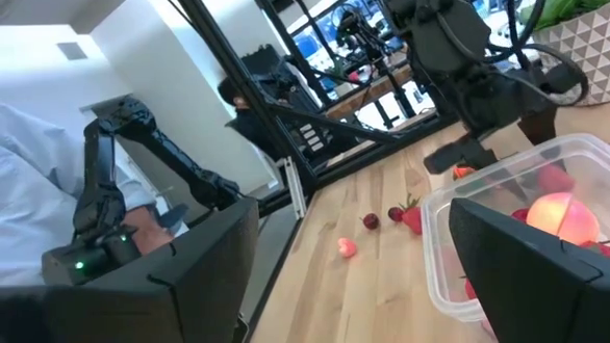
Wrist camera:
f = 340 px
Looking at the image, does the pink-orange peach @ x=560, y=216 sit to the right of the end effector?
yep

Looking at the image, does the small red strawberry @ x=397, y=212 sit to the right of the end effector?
yep

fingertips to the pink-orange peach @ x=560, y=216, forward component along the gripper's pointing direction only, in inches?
roughly 5.4 in

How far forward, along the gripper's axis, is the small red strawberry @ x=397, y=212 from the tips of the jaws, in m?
roughly 0.330 m

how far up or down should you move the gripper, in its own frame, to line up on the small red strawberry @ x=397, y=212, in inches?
down 7.4 in

